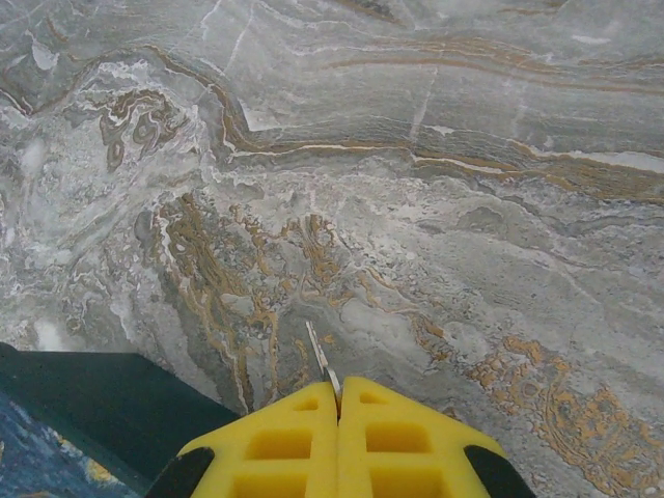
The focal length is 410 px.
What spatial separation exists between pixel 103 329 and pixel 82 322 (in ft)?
0.04

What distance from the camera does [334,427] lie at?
70 mm

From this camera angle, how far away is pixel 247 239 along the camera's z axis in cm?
18.1

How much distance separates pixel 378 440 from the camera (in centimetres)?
7.2

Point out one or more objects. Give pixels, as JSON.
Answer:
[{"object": "key", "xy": [319, 355]}]

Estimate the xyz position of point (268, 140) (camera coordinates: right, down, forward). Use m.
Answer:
(-0.031, -0.052, 0.192)

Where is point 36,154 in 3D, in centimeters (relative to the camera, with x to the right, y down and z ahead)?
(-16.8, -5.4, 22.7)

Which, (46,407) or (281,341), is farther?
(281,341)

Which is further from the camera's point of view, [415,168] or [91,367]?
[415,168]

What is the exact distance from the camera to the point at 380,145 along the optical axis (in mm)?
178

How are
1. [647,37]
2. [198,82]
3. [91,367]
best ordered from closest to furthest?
[91,367], [647,37], [198,82]

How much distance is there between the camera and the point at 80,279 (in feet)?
0.65

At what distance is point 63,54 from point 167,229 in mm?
147

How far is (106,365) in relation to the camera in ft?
0.47

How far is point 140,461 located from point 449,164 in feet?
0.48

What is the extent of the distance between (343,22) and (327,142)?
67 mm

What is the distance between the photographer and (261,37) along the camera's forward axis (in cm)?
21.0

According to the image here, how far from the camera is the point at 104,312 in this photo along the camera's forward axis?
0.19 meters
